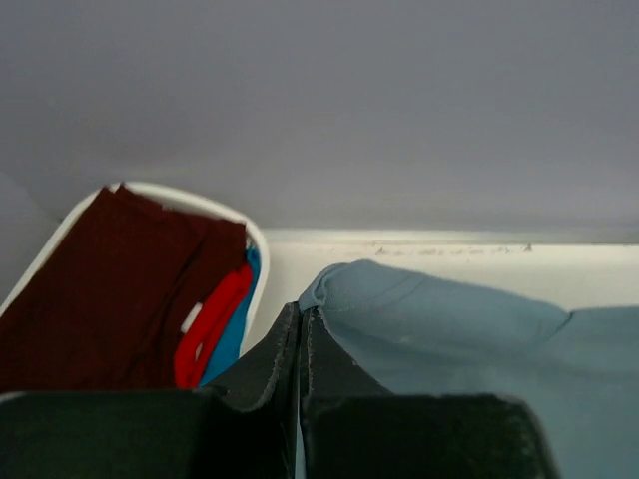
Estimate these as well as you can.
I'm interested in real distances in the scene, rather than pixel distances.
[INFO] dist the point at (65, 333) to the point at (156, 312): 8.7 centimetres
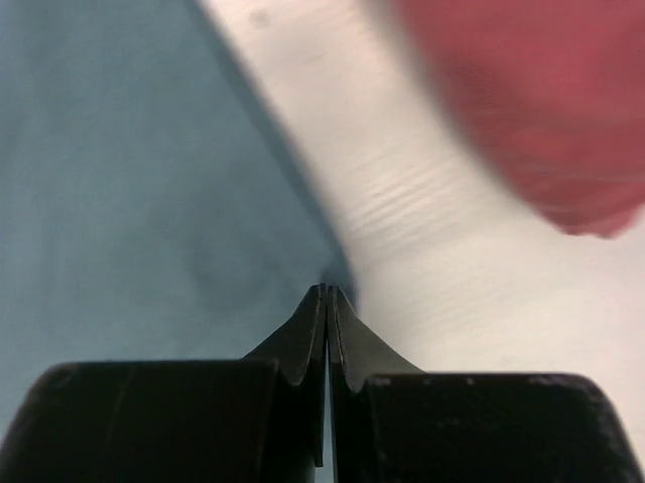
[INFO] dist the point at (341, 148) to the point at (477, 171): 5.2 centimetres
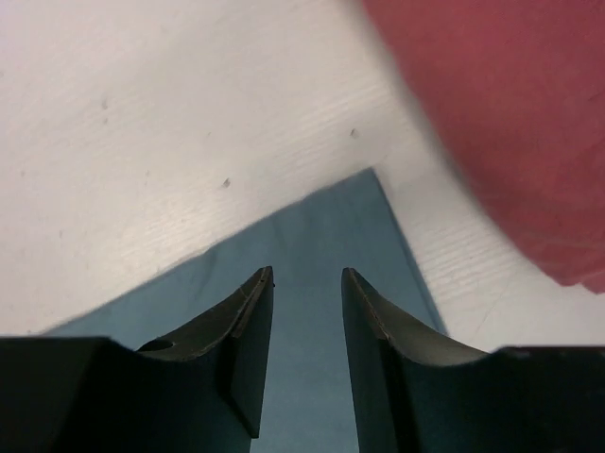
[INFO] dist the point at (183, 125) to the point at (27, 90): 9.7 centimetres
